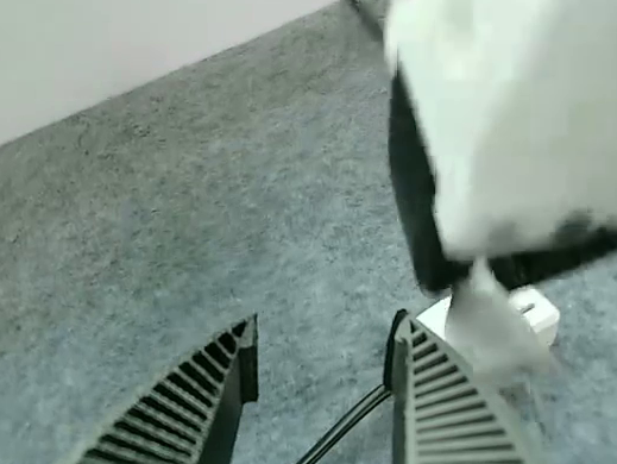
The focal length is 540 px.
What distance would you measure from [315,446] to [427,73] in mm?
151

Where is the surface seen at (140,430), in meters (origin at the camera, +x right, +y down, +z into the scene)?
(-0.028, 0.033, 0.089)

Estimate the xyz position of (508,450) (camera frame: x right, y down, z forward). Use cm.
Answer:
(3.1, 3.4, 8.5)

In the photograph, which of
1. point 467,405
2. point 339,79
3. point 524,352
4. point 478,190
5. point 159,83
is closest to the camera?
point 478,190

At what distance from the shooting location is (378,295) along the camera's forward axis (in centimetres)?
23.6

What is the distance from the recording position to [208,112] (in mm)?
369

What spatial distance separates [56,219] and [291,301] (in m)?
0.17

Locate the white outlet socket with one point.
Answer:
[533,311]

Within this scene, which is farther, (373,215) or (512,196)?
(373,215)

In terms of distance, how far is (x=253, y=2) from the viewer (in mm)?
415

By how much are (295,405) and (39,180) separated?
0.831ft

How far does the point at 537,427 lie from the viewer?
18.7 cm

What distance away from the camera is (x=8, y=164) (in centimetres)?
38.1

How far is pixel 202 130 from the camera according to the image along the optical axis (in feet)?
1.17

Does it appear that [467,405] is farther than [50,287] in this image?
No

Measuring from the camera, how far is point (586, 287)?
0.718ft

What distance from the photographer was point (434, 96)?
78mm

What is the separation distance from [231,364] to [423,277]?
0.145ft

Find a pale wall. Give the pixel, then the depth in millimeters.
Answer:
(46, 49), 379 millimeters
